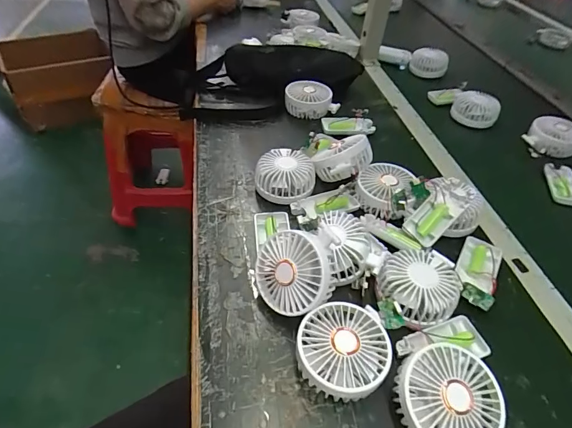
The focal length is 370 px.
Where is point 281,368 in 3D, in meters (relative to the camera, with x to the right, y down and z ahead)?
(-0.005, 0.153, 0.363)

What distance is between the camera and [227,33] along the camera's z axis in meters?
1.060

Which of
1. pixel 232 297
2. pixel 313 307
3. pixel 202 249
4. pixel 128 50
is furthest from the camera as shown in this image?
pixel 128 50

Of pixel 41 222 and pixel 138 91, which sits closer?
pixel 138 91

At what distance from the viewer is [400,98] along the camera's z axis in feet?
2.696

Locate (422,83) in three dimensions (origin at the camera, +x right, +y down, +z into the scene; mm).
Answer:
(368, -351, 987)

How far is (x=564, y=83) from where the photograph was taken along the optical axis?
1380 millimetres

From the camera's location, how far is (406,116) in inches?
29.92

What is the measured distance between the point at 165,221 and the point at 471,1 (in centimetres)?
166.1

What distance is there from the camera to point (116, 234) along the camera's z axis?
1498mm

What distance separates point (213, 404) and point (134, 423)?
148mm

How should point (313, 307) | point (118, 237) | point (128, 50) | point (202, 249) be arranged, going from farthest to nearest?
point (118, 237), point (128, 50), point (202, 249), point (313, 307)

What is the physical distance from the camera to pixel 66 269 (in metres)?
1.512

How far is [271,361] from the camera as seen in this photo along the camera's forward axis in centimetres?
36.8

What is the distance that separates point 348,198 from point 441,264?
0.508 feet

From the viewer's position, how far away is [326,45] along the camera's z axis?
0.909 m

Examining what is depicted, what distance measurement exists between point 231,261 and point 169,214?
106.6 cm

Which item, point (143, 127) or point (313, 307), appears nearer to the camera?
point (313, 307)

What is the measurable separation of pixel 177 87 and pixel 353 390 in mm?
943

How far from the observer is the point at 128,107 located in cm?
116.9

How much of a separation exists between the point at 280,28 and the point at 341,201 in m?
0.821

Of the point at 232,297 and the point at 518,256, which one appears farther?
the point at 518,256

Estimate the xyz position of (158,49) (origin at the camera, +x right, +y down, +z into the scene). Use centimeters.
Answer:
(-35.3, -45.6, 101.7)
